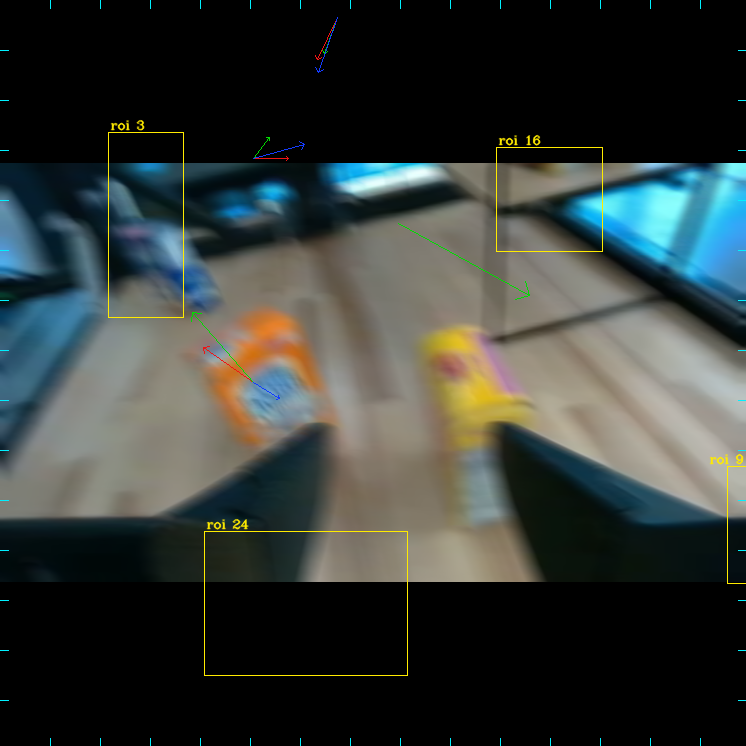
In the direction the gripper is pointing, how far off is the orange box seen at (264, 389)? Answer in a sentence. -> The approach-axis offset between the TCP and the orange box seen at (264, 389) is 166 mm.
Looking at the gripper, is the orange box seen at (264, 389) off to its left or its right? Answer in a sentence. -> Relative to my fingers, the orange box seen at (264, 389) is on my left.
